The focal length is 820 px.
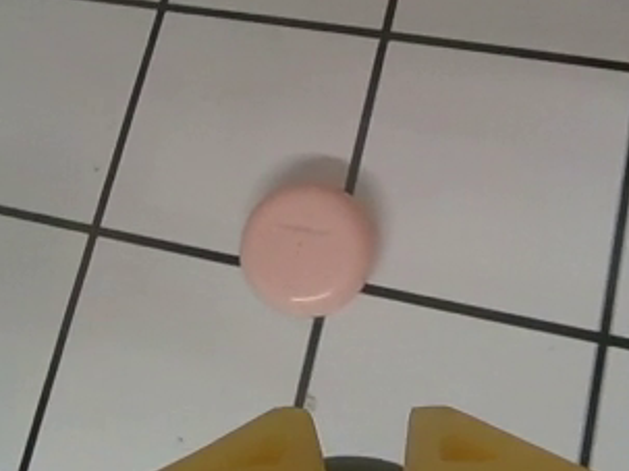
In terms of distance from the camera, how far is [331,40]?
12.88 inches

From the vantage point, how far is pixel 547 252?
291 millimetres

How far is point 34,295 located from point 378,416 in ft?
0.482

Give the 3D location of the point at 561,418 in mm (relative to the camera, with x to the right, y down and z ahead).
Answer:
(84, 61, 280)

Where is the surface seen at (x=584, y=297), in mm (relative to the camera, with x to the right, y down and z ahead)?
(94, 21, 285)

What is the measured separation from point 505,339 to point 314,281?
0.230 feet

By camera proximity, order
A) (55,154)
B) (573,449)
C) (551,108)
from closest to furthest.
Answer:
(573,449) < (551,108) < (55,154)

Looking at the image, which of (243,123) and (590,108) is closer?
(590,108)

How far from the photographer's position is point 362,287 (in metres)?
0.298

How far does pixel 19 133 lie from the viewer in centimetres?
35.4

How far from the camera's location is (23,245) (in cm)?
34.3

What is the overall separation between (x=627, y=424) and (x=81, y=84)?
0.829 feet

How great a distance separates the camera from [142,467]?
313 millimetres

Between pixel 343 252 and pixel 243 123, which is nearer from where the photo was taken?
pixel 343 252

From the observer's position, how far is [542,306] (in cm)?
28.8

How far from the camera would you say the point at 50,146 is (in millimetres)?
349

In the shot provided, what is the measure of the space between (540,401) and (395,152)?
0.340 feet

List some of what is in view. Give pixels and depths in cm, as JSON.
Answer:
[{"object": "pink case", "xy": [304, 250], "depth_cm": 29.4}]
